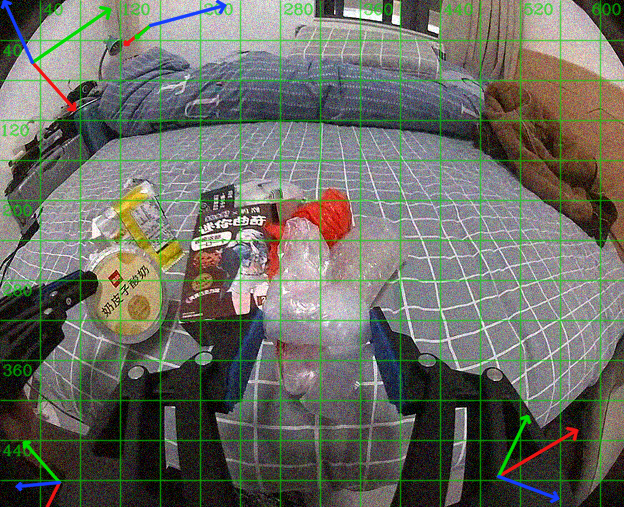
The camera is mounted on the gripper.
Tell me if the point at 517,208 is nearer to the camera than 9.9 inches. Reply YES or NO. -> NO
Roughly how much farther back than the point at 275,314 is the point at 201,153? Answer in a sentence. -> Relative to the camera, the point at 201,153 is deeper than the point at 275,314 by 16 inches.
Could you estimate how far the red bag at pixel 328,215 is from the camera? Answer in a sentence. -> Measured from the camera, the red bag at pixel 328,215 is 10 inches away.
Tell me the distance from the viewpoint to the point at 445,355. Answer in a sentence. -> In camera coordinates, the point at 445,355 has a depth of 8 inches.
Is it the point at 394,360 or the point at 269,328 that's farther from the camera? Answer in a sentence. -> Between the point at 394,360 and the point at 269,328, the object deeper in the scene is the point at 269,328.
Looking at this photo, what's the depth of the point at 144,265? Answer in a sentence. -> The point at 144,265 lies at roughly 7 inches from the camera.
